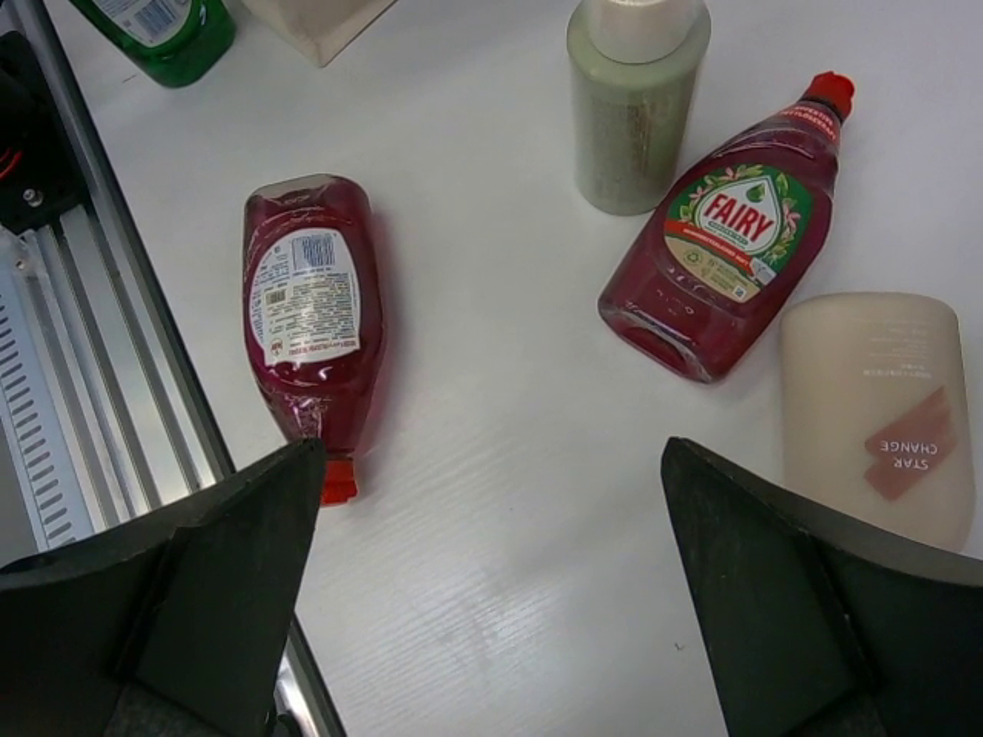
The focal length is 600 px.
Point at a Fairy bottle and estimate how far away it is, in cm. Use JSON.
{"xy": [722, 261], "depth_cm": 32.6}
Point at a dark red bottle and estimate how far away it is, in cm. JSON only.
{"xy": [306, 307], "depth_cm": 35.9}
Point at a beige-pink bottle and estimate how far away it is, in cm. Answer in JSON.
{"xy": [876, 415], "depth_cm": 28.2}
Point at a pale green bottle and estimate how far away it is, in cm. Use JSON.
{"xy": [630, 108], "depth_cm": 29.8}
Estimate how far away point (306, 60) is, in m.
0.474
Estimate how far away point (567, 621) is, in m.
0.334
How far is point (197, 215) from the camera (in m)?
0.449
